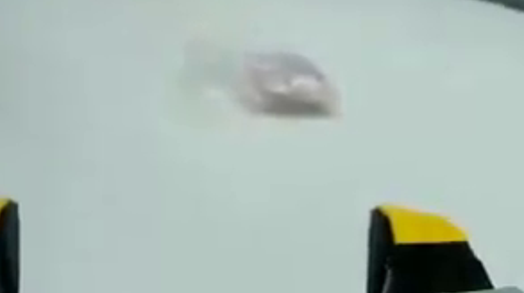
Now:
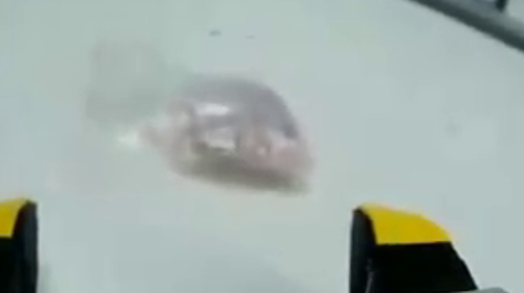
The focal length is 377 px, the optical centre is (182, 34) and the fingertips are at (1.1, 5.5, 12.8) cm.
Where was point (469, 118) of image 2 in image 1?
[492, 85]
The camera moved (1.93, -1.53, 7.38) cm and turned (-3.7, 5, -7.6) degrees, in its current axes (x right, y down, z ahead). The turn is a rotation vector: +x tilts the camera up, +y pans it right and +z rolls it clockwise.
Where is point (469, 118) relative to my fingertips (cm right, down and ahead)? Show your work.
Same point in image 1: (492, 85)
Lens distortion: too large to triangulate
Depth ≈ 24.9 cm
Right of the camera ≈ 24.7 cm
Down from the camera ≈ 7.2 cm
Offset = (right, down, depth) - fingertips = (24.7, 7.2, 24.9) - (1.1, 5.5, 12.8) = (23.6, 1.7, 12.1) cm
Would the fingertips close on that exact spot? no
